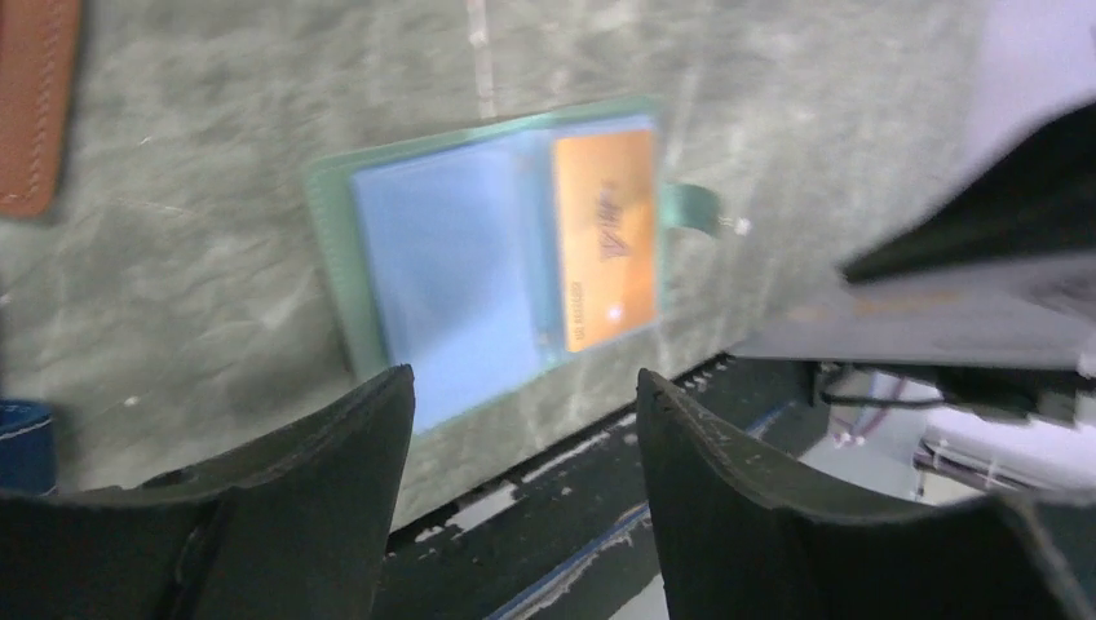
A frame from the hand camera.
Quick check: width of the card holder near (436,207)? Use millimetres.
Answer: Looks like 101 mm.
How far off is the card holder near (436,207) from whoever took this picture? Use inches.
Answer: Maybe 7.3 in.
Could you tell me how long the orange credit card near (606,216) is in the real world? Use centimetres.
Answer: About 8.6 cm.
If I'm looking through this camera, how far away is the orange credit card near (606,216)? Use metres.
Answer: Close to 0.228 m.
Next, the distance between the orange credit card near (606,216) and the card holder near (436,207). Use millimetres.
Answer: Just about 75 mm.
